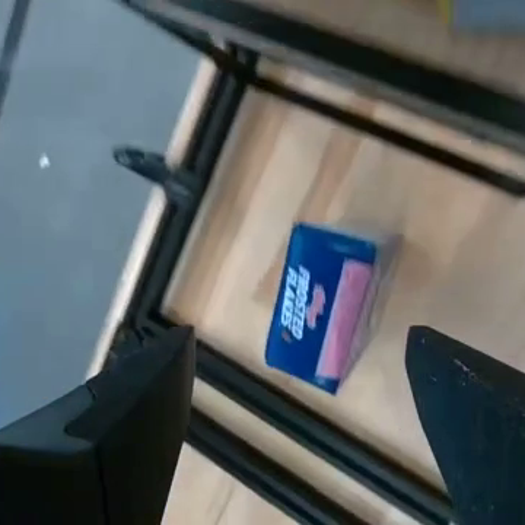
Can you tell me the distance from the gripper's fingers to the box located at (337, 264), in mm?
100

